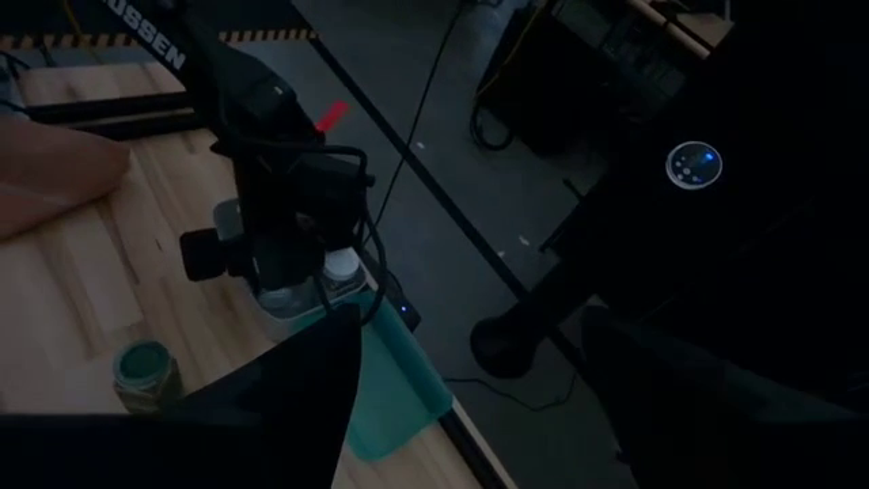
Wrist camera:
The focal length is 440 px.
(1) Would the gripper be moving away from the green lid if it traveled left? (Y/N)
Solution: N
(2) Does the green-lidded jar appear to the right of the jaws? (Y/N)
Solution: N
